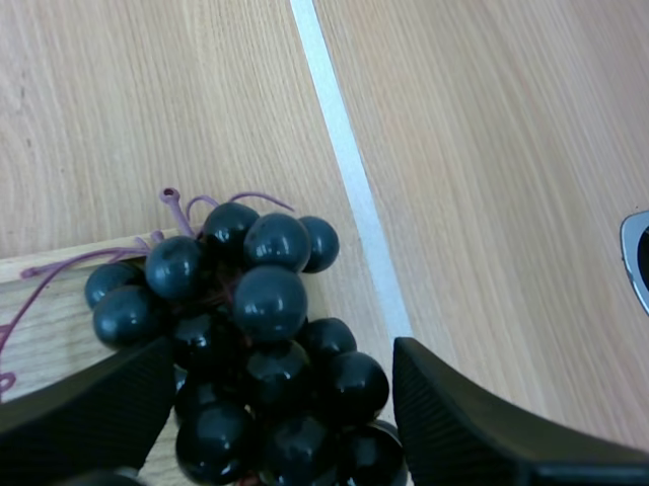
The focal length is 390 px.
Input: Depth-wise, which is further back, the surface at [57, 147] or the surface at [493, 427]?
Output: surface at [57, 147]
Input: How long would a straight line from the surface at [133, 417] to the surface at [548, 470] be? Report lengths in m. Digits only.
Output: 0.089
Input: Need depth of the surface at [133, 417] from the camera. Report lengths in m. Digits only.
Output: 0.095
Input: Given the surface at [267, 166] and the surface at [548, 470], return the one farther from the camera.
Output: surface at [267, 166]
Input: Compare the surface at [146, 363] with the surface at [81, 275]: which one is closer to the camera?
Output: surface at [146, 363]
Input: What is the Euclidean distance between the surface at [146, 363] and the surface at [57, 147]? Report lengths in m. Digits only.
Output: 0.117
